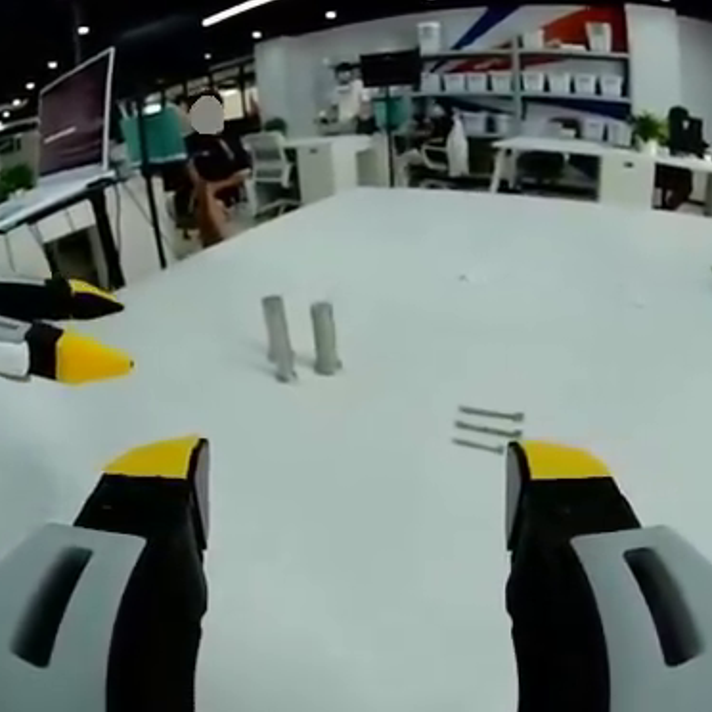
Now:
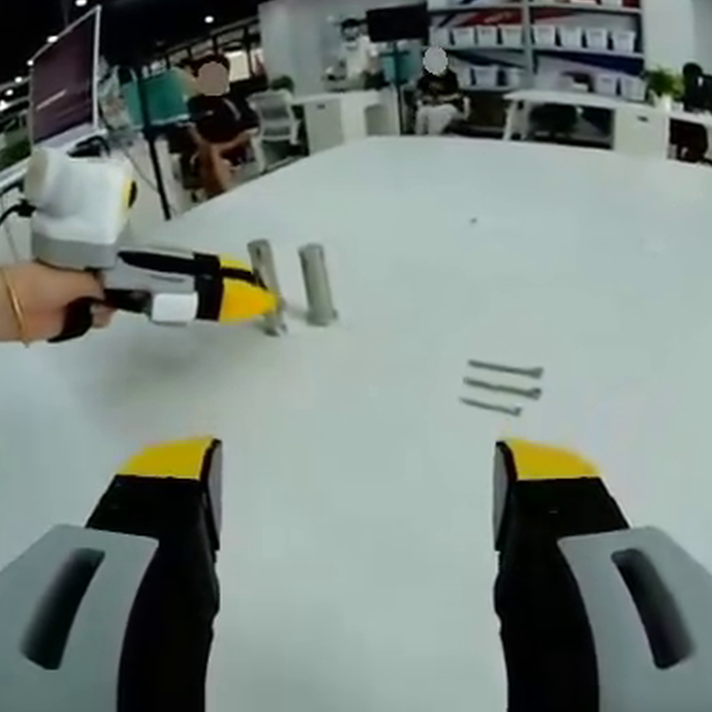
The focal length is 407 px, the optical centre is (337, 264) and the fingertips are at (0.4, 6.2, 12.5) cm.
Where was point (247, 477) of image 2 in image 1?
[250, 513]
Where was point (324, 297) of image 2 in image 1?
[330, 349]
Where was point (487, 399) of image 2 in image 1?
[475, 439]
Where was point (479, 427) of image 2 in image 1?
[469, 465]
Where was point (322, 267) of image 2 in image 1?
[330, 322]
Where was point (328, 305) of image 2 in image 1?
[333, 356]
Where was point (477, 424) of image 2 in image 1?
[467, 462]
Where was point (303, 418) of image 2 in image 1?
[312, 455]
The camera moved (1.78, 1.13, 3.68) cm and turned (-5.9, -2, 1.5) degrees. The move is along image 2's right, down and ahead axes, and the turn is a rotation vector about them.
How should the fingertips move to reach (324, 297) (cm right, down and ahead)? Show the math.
Same point in image 1: (330, 349)
Lens distortion: small
Corrected for the turn = (330, 349) rotated by (5.9, 2, -1.5) degrees = (346, 306)
Parallax in x = 346 - 324 = 22 px
Pixels from centre = 346 - 337 = 9 px
Depth = (focal length * move right - pixels from centre * move ahead) / parallax = (407 * 1.78 - 9 * 3.68) / 22 = (724.46 - 33.12) / 22 = 691.34 / 22 = 31.4 cm
Right of the camera = (x - centre x) * depth / focal length = (324 - 337) * 31.4 / 407 = -1.0 cm
Down from the camera = (y - centre y) * depth / focal length = (297 - 264) * 31.4 / 407 = 2.5 cm
From the fingertips = (right, down, depth) - fingertips = (-1.0, 2.5, 31.4) - (0.4, 6.2, 12.5) = (-1.4, -3.7, 18.9) cm
Between the fingers? no
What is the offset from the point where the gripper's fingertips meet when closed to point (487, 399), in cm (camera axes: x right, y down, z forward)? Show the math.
Same point in image 1: (475, 439)
Lens distortion: too large to triangulate
Depth by eye: about 23.3 cm
Right of the camera: about 9.4 cm
Down from the camera: about 8.4 cm
From the fingertips = (right, down, depth) - fingertips = (9.4, 8.4, 23.3) - (0.4, 6.2, 12.5) = (9.0, 2.2, 10.8) cm
Between the fingers? no
